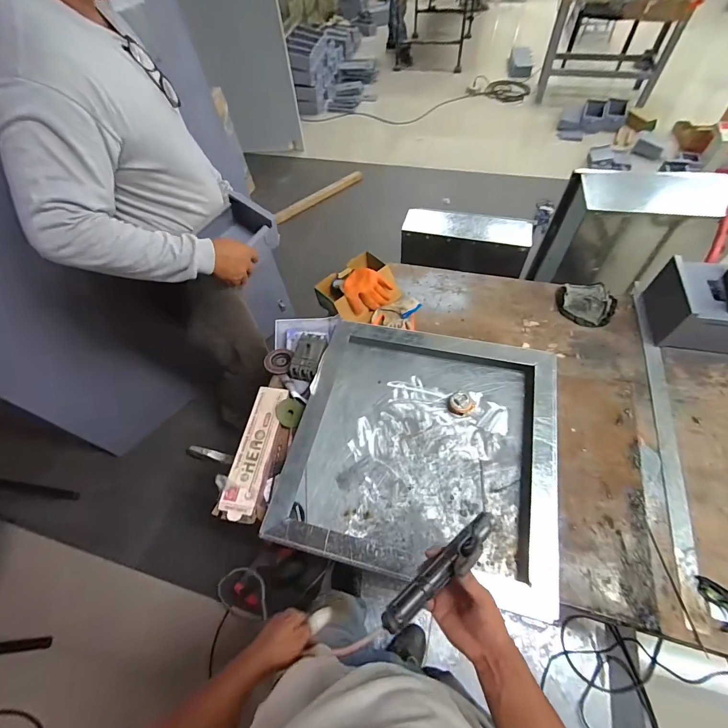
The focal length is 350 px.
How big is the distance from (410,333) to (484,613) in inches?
26.82

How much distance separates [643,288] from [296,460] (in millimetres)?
1183

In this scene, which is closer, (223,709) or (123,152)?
(223,709)

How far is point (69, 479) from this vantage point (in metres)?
1.613

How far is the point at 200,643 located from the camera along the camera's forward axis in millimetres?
2030

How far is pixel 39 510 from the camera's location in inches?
56.08

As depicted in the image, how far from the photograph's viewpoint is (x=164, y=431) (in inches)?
70.32

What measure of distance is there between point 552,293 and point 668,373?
38.0 cm

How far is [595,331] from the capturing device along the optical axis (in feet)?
3.478

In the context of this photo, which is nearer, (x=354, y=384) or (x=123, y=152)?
(x=123, y=152)

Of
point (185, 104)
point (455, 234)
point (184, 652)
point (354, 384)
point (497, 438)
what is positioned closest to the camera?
point (497, 438)

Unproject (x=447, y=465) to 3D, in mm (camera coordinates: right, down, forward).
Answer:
(204, 248, 861)

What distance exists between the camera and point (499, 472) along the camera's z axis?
0.837 meters

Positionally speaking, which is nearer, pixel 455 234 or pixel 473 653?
pixel 473 653

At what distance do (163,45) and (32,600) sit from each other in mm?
2291

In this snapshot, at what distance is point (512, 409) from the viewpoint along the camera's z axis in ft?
3.055

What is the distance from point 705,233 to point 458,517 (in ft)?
4.306

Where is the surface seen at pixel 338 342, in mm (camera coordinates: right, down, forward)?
(-74, -63, 1019)

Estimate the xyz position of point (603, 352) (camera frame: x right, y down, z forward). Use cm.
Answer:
(72.3, -3.4, 106.4)

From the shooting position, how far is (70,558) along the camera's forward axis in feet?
5.716

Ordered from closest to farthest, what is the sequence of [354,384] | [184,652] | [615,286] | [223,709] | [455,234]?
[223,709], [354,384], [455,234], [615,286], [184,652]

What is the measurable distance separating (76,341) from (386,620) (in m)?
2.044

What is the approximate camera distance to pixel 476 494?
820 millimetres
